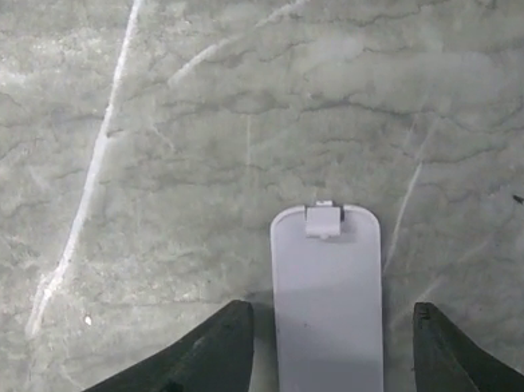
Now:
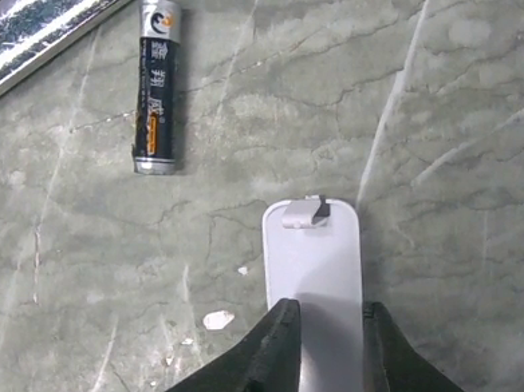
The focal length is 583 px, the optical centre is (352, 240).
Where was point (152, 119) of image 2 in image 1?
out of view
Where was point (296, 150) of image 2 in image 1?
[41, 38]
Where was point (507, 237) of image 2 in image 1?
[271, 143]
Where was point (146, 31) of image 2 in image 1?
out of view
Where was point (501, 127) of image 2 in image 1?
[264, 24]
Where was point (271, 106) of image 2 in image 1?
out of view
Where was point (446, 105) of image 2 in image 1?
out of view
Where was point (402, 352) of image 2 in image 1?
on the gripper
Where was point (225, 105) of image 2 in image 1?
out of view
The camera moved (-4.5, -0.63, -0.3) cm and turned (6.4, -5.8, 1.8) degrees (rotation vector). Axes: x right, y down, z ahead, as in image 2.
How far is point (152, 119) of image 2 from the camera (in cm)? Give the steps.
Same point in image 1: out of view, so can't triangulate
Estimated depth ≈ 13.7 cm
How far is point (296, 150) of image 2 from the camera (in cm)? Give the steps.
Same point in image 1: (41, 38)
Lens distortion: small
Without the rotation = (41, 38) rotated by (-6.4, 5.8, -1.8) degrees = (116, 124)
Shift in x = 116 - 296 = -180 px
Pixels from centre = 116 - 352 = -236 px
Depth = (focal length * move right - pixels from centre * move ahead) / shift = (583 * (-4.5) - (-236) * (-0.3)) / (-180) = (-2623.5 - 70.8) / (-180) = -2694.3 / (-180) = 15.0 cm
